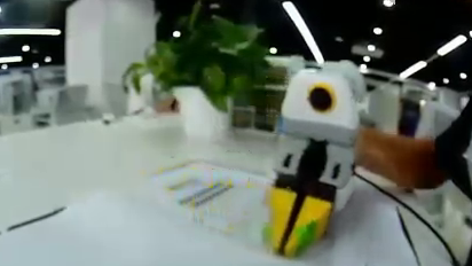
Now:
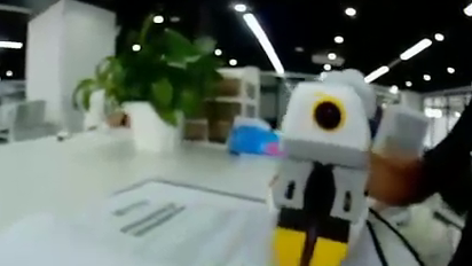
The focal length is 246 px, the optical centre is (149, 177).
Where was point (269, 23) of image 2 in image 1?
[308, 12]
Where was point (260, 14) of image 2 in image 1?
[299, 2]
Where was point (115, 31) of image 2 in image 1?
[154, 18]
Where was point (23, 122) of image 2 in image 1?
[65, 106]
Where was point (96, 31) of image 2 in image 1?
[136, 18]
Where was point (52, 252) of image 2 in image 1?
[120, 227]
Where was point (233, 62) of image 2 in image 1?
[273, 50]
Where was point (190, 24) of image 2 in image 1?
[235, 11]
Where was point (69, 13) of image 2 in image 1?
out of view
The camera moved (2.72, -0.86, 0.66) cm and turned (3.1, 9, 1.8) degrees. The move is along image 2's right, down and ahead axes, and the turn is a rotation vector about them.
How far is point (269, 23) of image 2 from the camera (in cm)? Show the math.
Match in image 1: (308, 12)
Lens distortion: too large to triangulate
Depth ≈ 327.1 cm
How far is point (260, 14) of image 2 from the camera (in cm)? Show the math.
Match in image 1: (299, 2)
Lens distortion: too large to triangulate
Depth ≈ 305.6 cm
